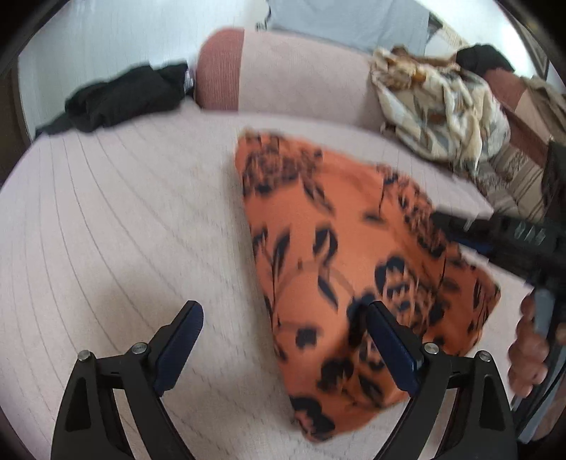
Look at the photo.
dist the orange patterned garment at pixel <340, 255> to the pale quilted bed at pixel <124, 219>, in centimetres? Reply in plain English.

The vector from the orange patterned garment at pixel <340, 255> to the pale quilted bed at pixel <124, 219> has a length of 20.4 centimetres.

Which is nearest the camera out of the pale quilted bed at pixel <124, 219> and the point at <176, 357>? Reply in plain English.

Looking at the pale quilted bed at pixel <124, 219> and the point at <176, 357>, the camera sits closer to the point at <176, 357>.

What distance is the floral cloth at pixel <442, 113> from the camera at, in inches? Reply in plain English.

The distance between the lens and the floral cloth at pixel <442, 113> is 13.4 inches.

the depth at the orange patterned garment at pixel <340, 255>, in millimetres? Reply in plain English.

Seen from the camera, the orange patterned garment at pixel <340, 255> lies at a depth of 123 millimetres.

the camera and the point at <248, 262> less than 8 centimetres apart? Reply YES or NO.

NO

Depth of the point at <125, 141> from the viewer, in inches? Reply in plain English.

The depth of the point at <125, 141> is 10.1 inches.

